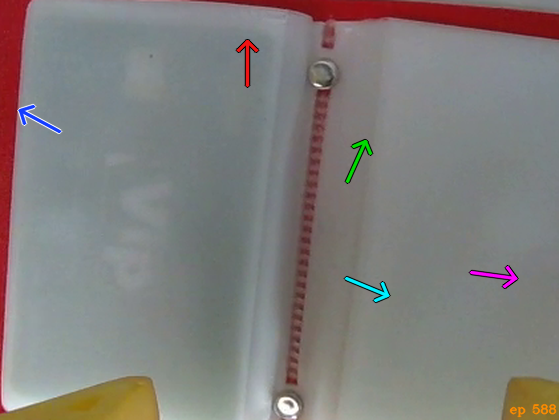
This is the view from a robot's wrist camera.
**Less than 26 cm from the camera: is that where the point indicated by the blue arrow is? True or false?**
true

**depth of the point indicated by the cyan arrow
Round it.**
approximately 10 cm

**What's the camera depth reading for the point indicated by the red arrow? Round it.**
approximately 11 cm

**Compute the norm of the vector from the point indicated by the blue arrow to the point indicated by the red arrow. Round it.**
approximately 6 cm

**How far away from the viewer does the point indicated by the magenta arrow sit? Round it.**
approximately 10 cm

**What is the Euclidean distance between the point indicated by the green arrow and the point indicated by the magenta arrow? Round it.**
approximately 4 cm

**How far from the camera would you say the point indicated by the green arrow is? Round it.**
approximately 10 cm

